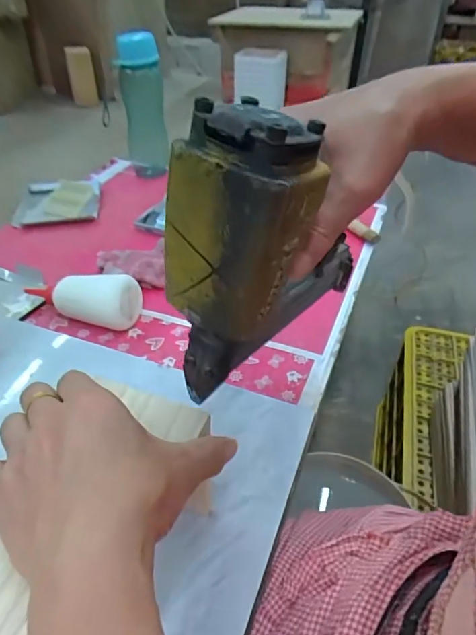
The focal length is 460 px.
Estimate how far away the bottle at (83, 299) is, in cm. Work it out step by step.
Endpoints: (25, 292), (142, 292)
True span: about 14.2 cm
Span in the image = 142 - 25 = 117 px
Depth = focal length * true span / span in the image = 460 * 14.2 / 117 = 55.8 cm
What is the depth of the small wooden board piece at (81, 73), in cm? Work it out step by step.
Endpoints: (76, 46), (87, 106)
True span: about 16.5 cm
Span in the image = sqrt((87 - 76)^2 + (106 - 46)^2) = 61 px
Depth = focal length * true span / span in the image = 460 * 16.5 / 61 = 124.4 cm
